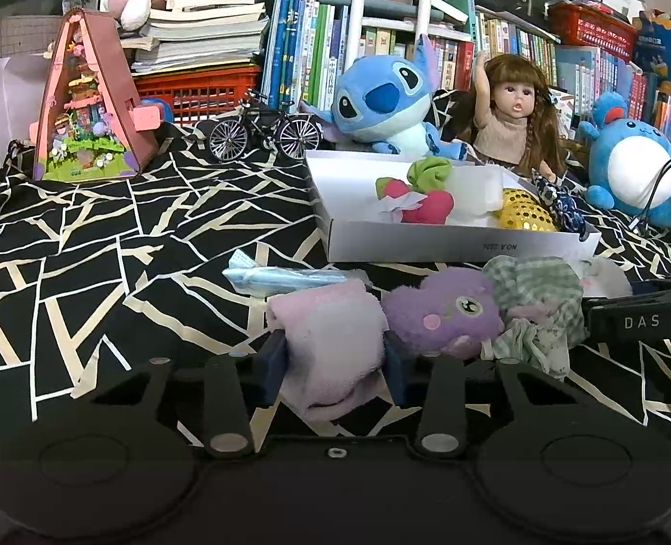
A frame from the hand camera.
3D dist the box located at (435, 247) to the doll located at (513, 111) (cm) ... 35.4
greater camera distance (the pale pink cloth located at (329, 333), the blue Stitch plush located at (382, 101)) ... blue Stitch plush
viewer distance to the round blue plush located at (639, 163) (cm) ... 43.8
